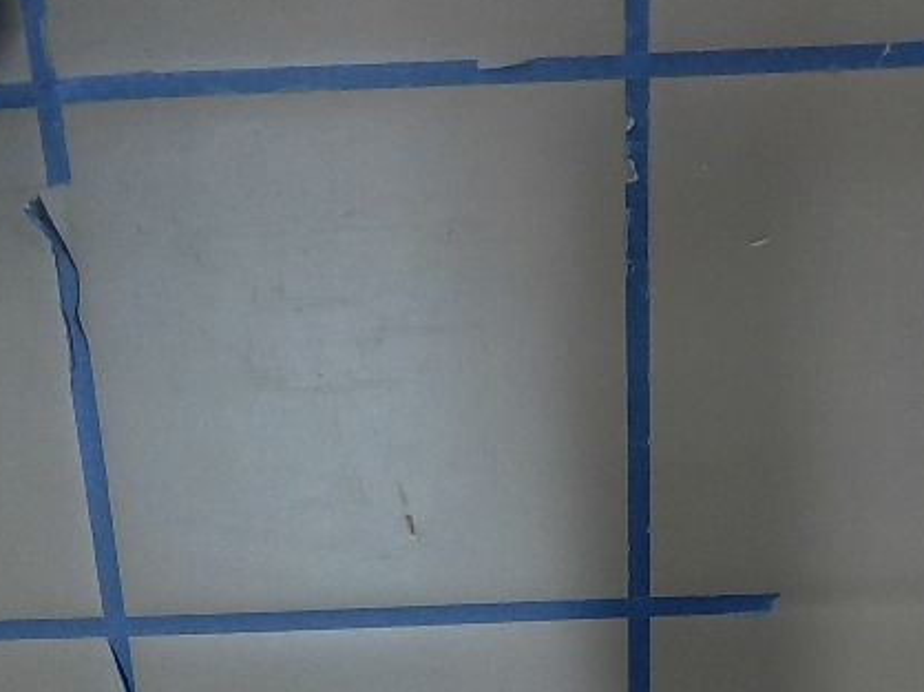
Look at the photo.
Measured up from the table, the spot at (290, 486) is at 0.0 cm.
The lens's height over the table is 43.3 cm.
